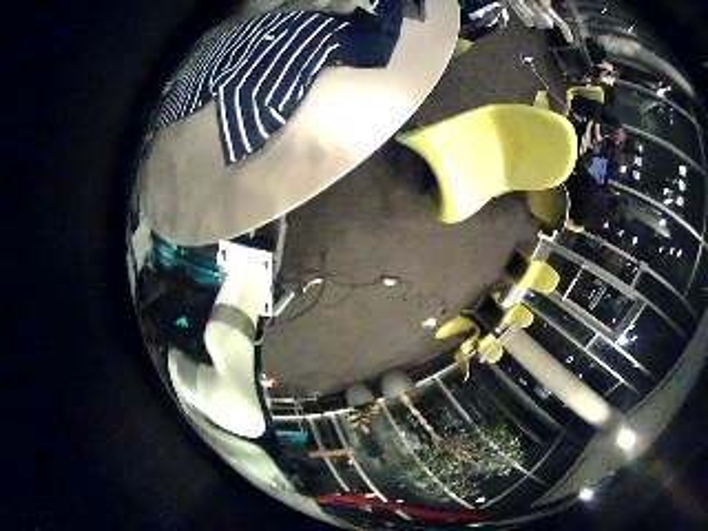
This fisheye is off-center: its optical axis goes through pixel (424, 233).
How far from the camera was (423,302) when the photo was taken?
1.767 meters

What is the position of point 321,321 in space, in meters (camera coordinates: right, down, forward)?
(-0.894, 0.764, 1.191)

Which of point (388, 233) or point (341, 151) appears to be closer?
point (341, 151)

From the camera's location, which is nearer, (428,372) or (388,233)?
(388,233)

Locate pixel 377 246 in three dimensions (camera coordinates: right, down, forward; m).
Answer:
(-0.350, 0.094, 1.190)

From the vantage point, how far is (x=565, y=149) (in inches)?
21.32

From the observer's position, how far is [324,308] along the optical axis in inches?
45.50

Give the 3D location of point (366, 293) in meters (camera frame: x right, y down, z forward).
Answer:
(-0.495, 0.499, 1.311)

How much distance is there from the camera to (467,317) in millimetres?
2477

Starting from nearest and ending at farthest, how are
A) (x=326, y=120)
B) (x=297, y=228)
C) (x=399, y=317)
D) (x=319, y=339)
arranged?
(x=326, y=120)
(x=297, y=228)
(x=319, y=339)
(x=399, y=317)

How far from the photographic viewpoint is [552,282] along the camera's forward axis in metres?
2.163

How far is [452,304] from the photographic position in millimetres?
2120

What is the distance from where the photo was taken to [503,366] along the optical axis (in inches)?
139.61

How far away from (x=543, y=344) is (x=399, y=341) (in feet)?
13.961

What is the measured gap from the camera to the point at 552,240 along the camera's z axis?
273.7 centimetres

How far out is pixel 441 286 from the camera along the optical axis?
1805mm

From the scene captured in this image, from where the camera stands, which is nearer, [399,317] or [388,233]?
[388,233]

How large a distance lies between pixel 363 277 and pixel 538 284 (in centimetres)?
261.3

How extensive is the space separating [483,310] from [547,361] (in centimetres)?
164.1

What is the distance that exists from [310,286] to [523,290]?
3.608 m

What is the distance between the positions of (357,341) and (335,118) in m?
1.962

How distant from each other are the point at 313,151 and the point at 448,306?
222.5 centimetres

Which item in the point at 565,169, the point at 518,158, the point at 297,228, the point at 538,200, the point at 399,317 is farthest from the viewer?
the point at 399,317
